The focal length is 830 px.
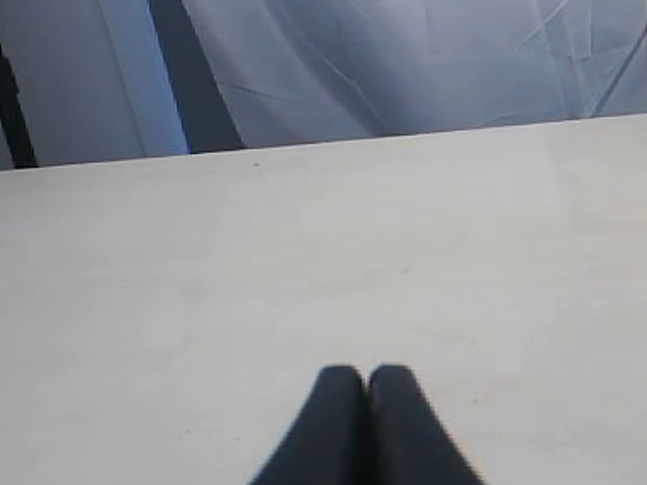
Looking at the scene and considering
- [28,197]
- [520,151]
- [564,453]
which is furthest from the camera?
[28,197]

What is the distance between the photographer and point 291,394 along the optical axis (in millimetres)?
438

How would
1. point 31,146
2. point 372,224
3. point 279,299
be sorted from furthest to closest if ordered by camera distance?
point 31,146, point 372,224, point 279,299

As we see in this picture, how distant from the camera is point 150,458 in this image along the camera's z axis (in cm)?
41.5

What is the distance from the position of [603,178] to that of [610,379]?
8.48 inches

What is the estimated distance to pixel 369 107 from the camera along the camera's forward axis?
931mm

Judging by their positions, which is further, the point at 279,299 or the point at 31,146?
the point at 31,146

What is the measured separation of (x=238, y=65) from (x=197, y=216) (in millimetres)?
395

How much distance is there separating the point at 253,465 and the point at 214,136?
2.385 ft

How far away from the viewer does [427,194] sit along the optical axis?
605 mm

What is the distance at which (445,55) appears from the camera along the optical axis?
844mm

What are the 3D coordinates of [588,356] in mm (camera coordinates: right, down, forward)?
(135, 58, 425)

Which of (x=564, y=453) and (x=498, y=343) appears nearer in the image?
(x=564, y=453)

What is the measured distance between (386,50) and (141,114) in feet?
1.261

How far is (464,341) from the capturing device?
451mm

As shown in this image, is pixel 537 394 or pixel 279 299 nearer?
pixel 537 394

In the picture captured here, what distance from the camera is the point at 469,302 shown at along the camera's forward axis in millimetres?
480

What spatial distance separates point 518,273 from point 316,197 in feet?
0.614

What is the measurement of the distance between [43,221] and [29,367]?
199 mm

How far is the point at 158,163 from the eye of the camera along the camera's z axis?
73.8 centimetres

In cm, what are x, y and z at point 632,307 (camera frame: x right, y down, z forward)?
(16.8, 3.6, 45.3)

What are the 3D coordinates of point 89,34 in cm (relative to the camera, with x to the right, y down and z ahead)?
(-29.2, -26.1, 105.1)

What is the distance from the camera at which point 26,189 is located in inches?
28.75
